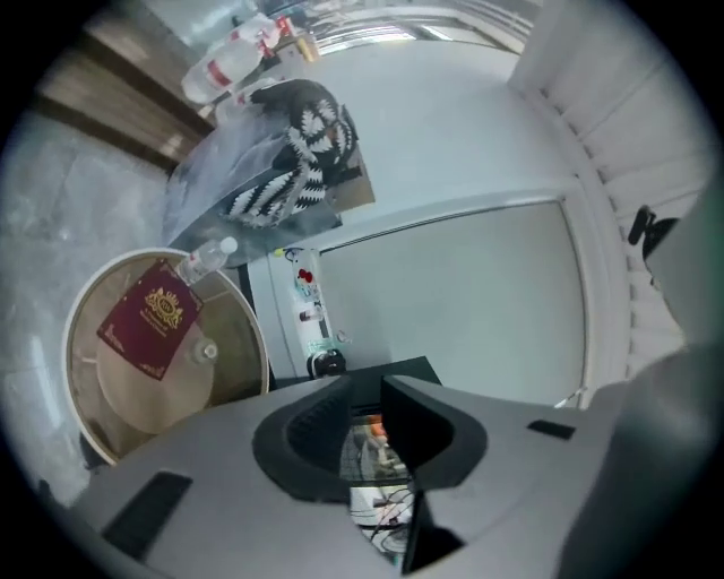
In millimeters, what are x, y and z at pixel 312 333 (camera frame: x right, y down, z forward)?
(-344, 285, 1085)

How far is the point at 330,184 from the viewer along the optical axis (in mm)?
676

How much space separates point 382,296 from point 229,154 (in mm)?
1070

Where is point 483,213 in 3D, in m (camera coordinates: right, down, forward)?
(0.854, -0.555, 1.019)

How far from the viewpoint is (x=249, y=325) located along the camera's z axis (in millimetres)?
651

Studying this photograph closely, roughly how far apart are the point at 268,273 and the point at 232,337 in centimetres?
47.9

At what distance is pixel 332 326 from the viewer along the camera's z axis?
1.164 metres

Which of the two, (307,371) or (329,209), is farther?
(307,371)

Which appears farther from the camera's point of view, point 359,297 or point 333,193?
point 359,297

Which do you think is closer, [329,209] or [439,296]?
[329,209]

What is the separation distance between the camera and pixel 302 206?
1.802 feet

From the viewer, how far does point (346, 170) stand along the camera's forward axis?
0.803 meters

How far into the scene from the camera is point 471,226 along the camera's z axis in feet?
3.391

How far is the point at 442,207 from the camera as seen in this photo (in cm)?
92.5

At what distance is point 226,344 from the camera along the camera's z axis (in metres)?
0.657

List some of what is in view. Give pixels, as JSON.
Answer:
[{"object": "box", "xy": [152, 318]}]

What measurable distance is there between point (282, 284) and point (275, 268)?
0.115m

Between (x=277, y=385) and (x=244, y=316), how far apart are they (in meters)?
0.592
